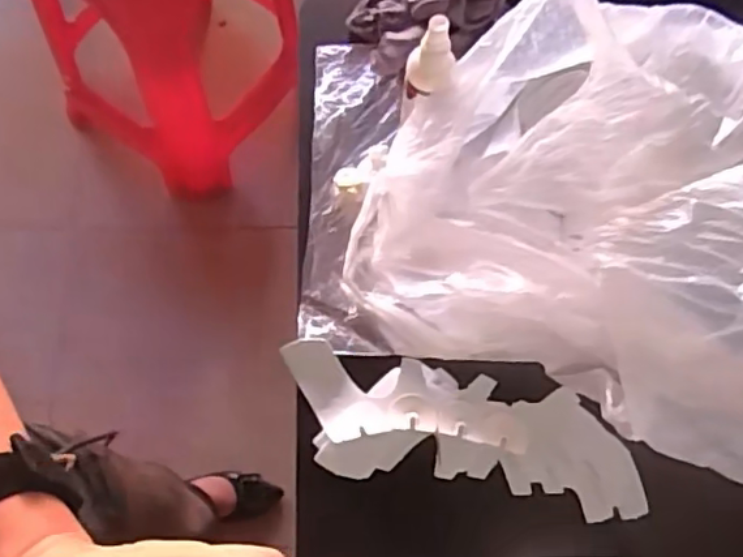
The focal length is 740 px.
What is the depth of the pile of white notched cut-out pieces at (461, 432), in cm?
54.5
